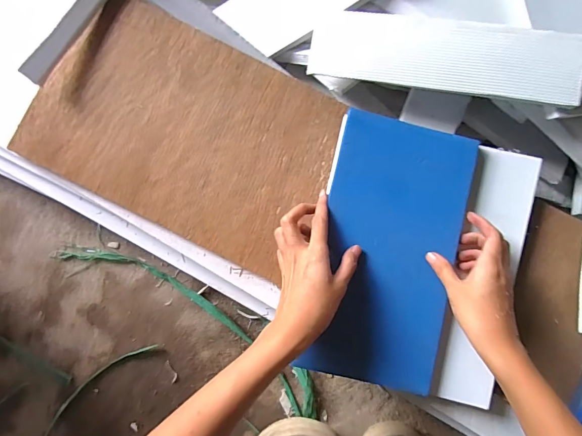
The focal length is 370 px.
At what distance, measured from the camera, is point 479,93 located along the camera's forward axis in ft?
1.39

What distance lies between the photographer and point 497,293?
0.34 metres

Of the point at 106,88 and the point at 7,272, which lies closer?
the point at 106,88

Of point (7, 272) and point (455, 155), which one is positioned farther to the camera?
point (7, 272)

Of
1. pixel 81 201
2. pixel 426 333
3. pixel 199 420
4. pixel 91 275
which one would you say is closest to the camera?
pixel 199 420

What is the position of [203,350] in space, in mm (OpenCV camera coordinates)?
(-116, 176, 490)

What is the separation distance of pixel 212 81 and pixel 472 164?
0.31 meters

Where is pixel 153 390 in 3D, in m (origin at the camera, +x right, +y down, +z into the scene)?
(-0.180, 0.227, 0.483)

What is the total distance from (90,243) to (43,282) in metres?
0.08

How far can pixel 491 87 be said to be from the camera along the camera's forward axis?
1.363 ft

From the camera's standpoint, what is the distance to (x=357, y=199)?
1.343ft

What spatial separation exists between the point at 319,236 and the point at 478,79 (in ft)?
0.85

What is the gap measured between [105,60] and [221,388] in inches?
14.96

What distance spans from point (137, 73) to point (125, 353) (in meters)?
0.35

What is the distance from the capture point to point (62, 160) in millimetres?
420

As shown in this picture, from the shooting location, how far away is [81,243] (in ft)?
1.63

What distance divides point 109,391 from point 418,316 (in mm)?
398

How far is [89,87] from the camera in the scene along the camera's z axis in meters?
0.42

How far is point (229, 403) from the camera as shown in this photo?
30.2cm

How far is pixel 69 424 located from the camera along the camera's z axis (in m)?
0.47

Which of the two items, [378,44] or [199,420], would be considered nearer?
[199,420]

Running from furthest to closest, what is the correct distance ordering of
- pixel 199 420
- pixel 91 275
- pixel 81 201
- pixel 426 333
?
pixel 91 275 > pixel 81 201 > pixel 426 333 > pixel 199 420

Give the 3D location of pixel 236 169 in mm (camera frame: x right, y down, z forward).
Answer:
(-64, -57, 429)
